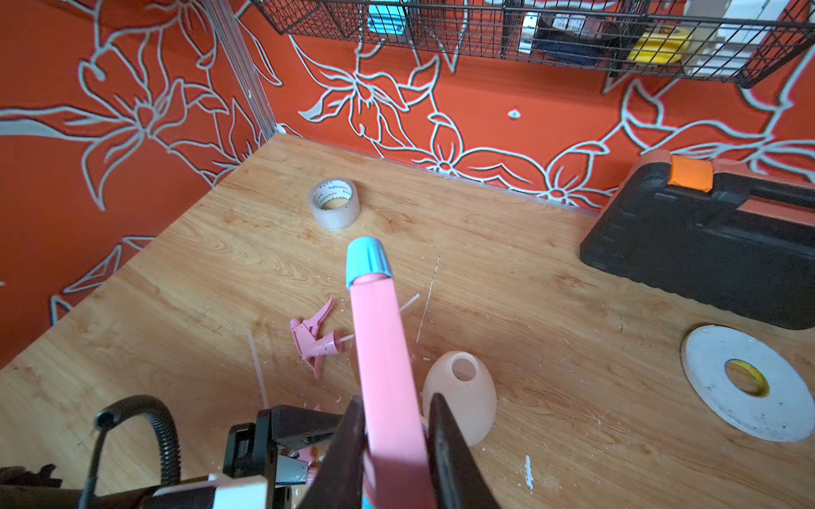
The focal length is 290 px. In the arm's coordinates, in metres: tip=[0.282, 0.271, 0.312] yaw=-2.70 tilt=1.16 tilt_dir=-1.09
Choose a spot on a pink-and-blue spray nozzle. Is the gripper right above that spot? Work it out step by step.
Pink-and-blue spray nozzle: at (380, 334)
Where the gripper would land: (400, 410)
Gap right in the image ≈ -0.006 m
Gap up in the image ≈ 0.016 m
Image right, in the arm's axes = (cos(yaw), sin(yaw)) = (cos(-2.70), sin(-2.70)) = (-0.904, -0.427)
Image up, in the arm's axes = (-sin(yaw), cos(yaw)) = (0.427, -0.904)
Move = gap right × image right + gap up × image up = -0.006 × (-0.904, -0.427) + 0.016 × (0.427, -0.904) = (0.012, -0.012) m
New position = tip + move = (0.282, 0.271) + (0.012, -0.012) = (0.294, 0.259) m
Distance to move = √(0.012² + (-0.012)²) = 0.017 m
Lined up (within 0.02 m)? 0.017 < 0.02, so yes
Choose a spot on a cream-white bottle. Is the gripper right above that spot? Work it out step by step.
Cream-white bottle: at (461, 392)
Where the gripper would land: (400, 410)
Gap right in the image ≈ 0.040 m
Gap up in the image ≈ 0.047 m
Image right, in the arm's axes = (cos(yaw), sin(yaw)) = (cos(-2.70), sin(-2.70)) = (-0.904, -0.427)
Image up, in the arm's axes = (-sin(yaw), cos(yaw)) = (0.427, -0.904)
Move = gap right × image right + gap up × image up = 0.040 × (-0.904, -0.427) + 0.047 × (0.427, -0.904) = (-0.016, -0.060) m
New position = tip + move = (0.282, 0.271) + (-0.016, -0.060) = (0.266, 0.211) m
Distance to move = √((-0.016)² + (-0.060)²) = 0.062 m
Lined up (within 0.02 m)? 0.062 ≥ 0.02, so no
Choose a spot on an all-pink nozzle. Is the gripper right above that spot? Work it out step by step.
All-pink nozzle: at (311, 339)
Where the gripper would land: (400, 410)
Gap right in the image ≈ -0.151 m
Gap up in the image ≈ 0.144 m
Image right, in the arm's axes = (cos(yaw), sin(yaw)) = (cos(-2.70), sin(-2.70)) = (-0.904, -0.427)
Image up, in the arm's axes = (-sin(yaw), cos(yaw)) = (0.427, -0.904)
Move = gap right × image right + gap up × image up = -0.151 × (-0.904, -0.427) + 0.144 × (0.427, -0.904) = (0.198, -0.066) m
New position = tip + move = (0.282, 0.271) + (0.198, -0.066) = (0.480, 0.205) m
Distance to move = √(0.198² + (-0.066)²) = 0.209 m
Lined up (within 0.02 m)? 0.209 ≥ 0.02, so no
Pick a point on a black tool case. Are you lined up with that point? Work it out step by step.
Black tool case: at (705, 247)
Where the gripper would land: (400, 410)
Gap right in the image ≈ 0.345 m
Gap up in the image ≈ 0.197 m
Image right, in the arm's axes = (cos(yaw), sin(yaw)) = (cos(-2.70), sin(-2.70)) = (-0.904, -0.427)
Image up, in the arm's axes = (-sin(yaw), cos(yaw)) = (0.427, -0.904)
Move = gap right × image right + gap up × image up = 0.345 × (-0.904, -0.427) + 0.197 × (0.427, -0.904) = (-0.228, -0.325) m
New position = tip + move = (0.282, 0.271) + (-0.228, -0.325) = (0.054, -0.054) m
Distance to move = √((-0.228)² + (-0.325)²) = 0.397 m
Lined up (within 0.02 m)? 0.397 ≥ 0.02, so no
